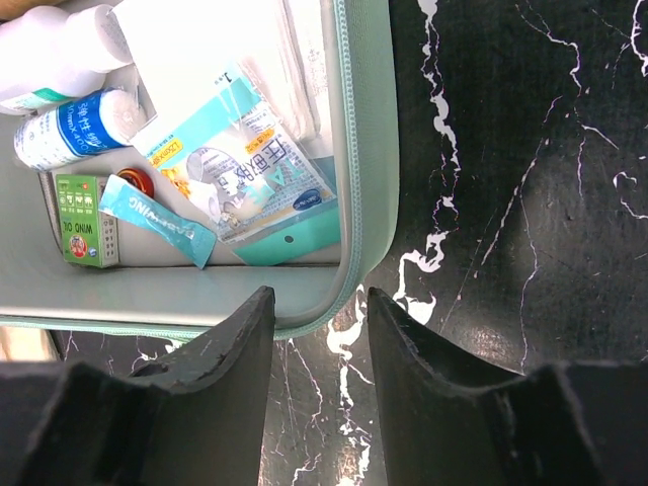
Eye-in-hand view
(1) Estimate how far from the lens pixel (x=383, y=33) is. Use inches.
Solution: 6.6 in
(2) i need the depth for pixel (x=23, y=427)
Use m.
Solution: 0.031 m
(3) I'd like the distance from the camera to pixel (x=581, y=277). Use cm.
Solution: 18.0 cm
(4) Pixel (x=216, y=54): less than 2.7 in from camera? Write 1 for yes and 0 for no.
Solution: 0
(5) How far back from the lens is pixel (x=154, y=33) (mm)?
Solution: 182 mm
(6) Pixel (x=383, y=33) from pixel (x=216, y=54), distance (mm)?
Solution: 73 mm
